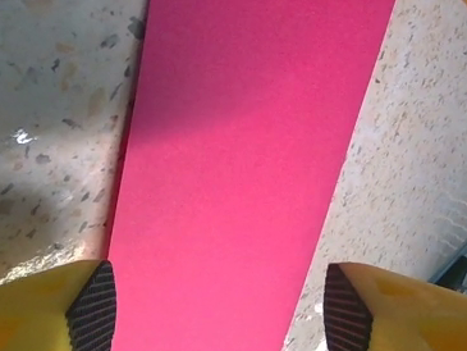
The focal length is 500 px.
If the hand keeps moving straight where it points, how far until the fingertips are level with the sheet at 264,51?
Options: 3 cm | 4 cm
4 cm
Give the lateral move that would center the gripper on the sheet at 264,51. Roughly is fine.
Right: 1 cm
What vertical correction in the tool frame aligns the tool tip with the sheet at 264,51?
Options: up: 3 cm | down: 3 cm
up: 3 cm
